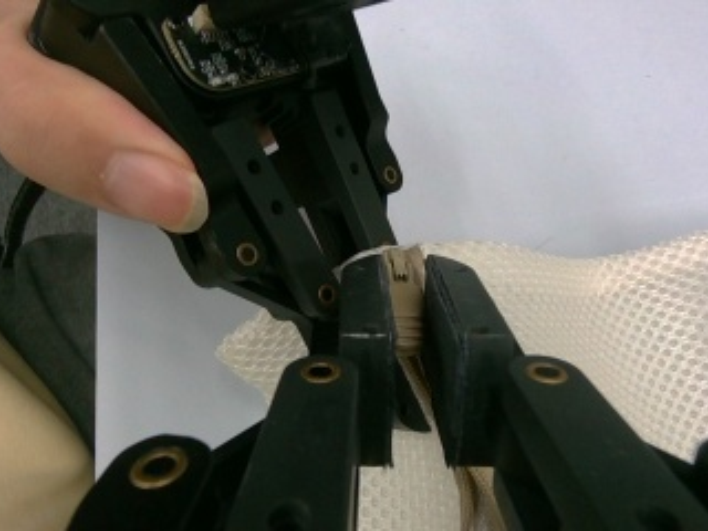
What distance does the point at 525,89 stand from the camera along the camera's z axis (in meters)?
0.226

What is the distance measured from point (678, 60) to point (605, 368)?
0.176 m

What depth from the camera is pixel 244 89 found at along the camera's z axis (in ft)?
0.383

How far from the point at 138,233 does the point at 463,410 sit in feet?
0.556

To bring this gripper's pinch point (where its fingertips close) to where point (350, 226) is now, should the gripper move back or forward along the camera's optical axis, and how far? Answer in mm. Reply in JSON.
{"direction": "forward", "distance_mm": 27}

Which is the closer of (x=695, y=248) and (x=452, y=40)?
(x=695, y=248)

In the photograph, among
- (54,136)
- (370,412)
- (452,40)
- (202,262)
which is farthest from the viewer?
(452,40)

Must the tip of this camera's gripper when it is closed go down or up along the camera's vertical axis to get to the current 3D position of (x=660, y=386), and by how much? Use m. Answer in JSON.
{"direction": "down", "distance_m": 0.030}

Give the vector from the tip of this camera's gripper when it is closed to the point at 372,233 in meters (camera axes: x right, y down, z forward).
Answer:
(-0.005, -0.016, 0.026)

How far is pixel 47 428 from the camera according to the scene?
0.229 metres

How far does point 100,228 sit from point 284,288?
0.118 m

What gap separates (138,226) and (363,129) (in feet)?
0.371

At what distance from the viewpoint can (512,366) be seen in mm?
67

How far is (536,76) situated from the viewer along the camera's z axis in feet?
0.753

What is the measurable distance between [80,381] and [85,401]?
11 millimetres

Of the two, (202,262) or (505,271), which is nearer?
(202,262)

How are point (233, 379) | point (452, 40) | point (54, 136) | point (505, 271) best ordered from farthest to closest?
point (452, 40) > point (233, 379) > point (505, 271) > point (54, 136)

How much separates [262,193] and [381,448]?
0.066 metres

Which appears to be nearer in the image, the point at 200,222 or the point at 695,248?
the point at 200,222

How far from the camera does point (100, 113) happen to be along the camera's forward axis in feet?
0.326

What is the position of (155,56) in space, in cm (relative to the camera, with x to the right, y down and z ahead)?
(-4.2, -4.5, 10.3)

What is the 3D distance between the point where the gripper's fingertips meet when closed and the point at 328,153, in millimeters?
47

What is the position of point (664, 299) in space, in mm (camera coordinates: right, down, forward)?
(100, 11, 152)

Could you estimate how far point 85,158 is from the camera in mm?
98

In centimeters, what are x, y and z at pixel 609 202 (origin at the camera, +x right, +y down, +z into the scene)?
(10.7, -2.6, 19.8)

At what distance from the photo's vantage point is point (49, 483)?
21.8 centimetres

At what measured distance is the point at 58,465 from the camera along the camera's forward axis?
22.4 cm
